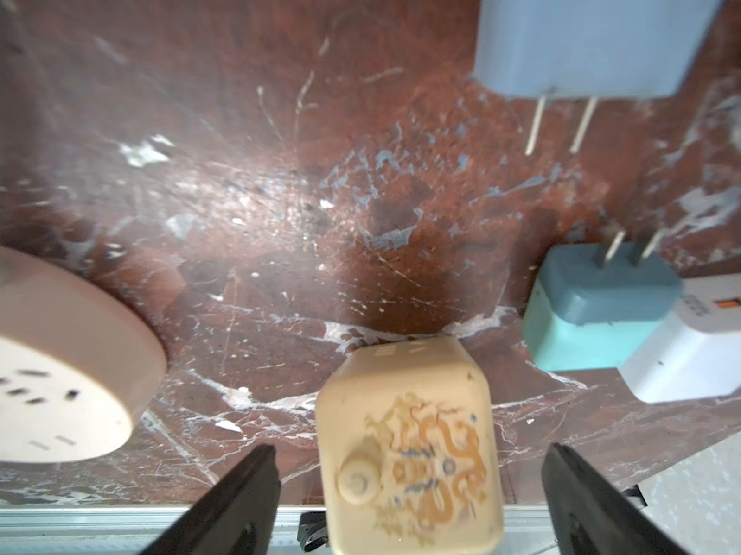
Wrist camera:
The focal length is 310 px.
**Question:** Work out how the tool tip must move in its own frame to touch the round pink socket seen at (48, 370).
**Answer:** left: 120 millimeters / up: 17 millimeters / forward: 16 millimeters

